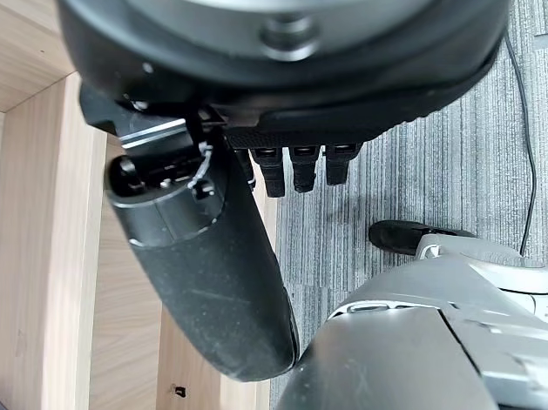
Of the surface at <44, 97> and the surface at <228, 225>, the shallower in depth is the surface at <228, 225>.
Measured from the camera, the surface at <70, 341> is 0.31 m away.
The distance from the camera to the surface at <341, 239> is 0.61 m.
